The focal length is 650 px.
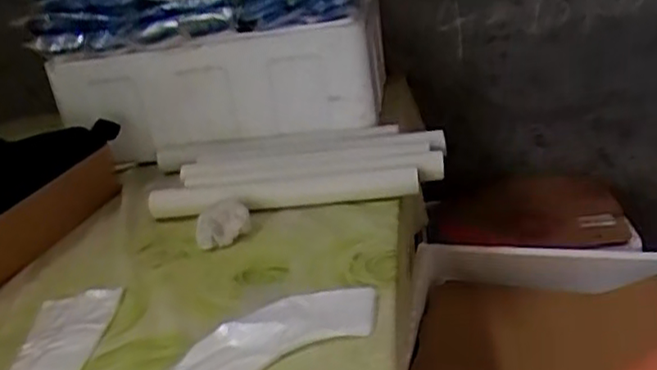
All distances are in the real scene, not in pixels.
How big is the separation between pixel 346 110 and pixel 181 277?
323 millimetres

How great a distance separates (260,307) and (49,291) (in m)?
0.258

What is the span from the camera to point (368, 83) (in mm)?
904

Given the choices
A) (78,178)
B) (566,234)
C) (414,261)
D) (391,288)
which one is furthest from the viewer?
(566,234)

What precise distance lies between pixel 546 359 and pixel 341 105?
46.6cm

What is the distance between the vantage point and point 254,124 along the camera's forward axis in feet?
3.167

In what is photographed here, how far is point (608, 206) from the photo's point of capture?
1.258 metres

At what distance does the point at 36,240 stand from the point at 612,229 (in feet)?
3.194

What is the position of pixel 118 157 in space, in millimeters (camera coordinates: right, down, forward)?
(-329, -43, 1014)

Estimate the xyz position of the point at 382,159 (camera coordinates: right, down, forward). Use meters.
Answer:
(0.068, -0.032, 0.814)

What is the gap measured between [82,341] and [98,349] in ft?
0.076

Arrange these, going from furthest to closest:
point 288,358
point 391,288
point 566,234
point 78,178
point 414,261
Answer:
point 566,234, point 414,261, point 78,178, point 391,288, point 288,358

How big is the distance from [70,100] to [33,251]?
0.237m

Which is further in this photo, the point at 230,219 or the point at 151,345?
the point at 230,219

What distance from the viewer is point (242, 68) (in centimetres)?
88.2

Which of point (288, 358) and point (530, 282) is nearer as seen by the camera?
point (288, 358)

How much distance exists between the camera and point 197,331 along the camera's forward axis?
0.631 m

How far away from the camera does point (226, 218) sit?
76.1 centimetres

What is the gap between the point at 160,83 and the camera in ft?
3.071

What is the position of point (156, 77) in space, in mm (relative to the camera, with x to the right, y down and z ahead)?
(-246, -155, 931)

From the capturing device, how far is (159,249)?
76.2 centimetres

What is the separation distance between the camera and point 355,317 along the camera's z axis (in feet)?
1.954

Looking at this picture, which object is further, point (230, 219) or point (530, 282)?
point (530, 282)
